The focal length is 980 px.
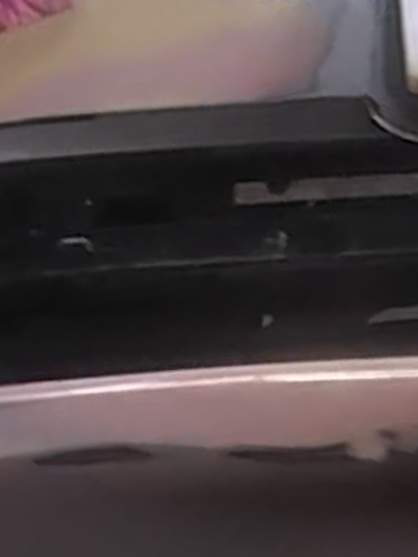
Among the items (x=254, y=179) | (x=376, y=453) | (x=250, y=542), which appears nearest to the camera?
(x=376, y=453)

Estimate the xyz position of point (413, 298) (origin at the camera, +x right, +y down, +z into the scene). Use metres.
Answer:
(0.098, 0.010, 0.467)

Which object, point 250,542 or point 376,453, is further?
point 250,542

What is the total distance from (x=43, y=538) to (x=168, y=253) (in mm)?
144

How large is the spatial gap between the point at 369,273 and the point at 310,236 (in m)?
0.033

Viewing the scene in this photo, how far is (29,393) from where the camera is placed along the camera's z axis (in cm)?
39.5

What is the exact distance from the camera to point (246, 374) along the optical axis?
393mm

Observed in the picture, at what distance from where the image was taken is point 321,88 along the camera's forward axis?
20.31 inches

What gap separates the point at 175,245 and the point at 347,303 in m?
0.088

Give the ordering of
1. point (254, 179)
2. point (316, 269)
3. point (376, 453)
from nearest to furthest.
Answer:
point (376, 453) < point (316, 269) < point (254, 179)

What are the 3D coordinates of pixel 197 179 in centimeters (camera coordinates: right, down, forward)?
(-0.6, -5.2, 52.8)

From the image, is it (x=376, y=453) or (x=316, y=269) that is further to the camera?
(x=316, y=269)

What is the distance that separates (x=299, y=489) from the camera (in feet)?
1.273

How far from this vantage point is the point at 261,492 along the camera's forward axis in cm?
39.0

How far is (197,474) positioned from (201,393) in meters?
0.033

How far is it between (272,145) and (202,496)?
0.205 meters

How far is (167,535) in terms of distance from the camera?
414 mm

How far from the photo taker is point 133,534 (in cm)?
41.5

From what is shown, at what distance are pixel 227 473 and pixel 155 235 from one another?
14.5 centimetres

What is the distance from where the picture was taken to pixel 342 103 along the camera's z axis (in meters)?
0.511

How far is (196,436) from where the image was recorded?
14.90 inches

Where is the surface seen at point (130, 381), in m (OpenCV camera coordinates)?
(-0.032, 0.042, 0.395)
